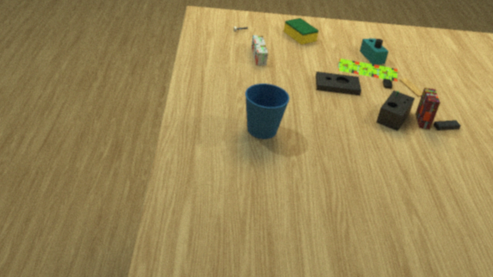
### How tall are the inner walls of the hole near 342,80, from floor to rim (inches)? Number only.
0.4

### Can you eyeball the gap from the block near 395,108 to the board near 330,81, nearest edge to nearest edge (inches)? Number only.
2.7

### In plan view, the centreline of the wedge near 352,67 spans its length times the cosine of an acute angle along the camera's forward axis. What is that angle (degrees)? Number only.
84

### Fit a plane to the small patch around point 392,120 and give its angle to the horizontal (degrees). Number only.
90

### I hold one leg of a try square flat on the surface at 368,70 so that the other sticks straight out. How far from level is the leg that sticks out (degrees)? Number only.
81

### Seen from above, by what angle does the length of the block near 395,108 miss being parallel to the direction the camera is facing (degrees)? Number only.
26

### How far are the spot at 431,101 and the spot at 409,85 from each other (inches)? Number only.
7.3

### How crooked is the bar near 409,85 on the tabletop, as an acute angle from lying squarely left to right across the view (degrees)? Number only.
69

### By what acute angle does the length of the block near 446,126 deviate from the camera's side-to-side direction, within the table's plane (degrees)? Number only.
14

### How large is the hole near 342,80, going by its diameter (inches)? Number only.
1.3

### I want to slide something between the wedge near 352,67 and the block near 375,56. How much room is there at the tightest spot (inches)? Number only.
0.5

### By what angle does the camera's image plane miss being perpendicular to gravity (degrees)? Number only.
52

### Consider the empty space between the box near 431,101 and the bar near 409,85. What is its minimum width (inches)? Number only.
3.0

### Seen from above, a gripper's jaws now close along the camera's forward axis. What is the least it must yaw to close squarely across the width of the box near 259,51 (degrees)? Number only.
83

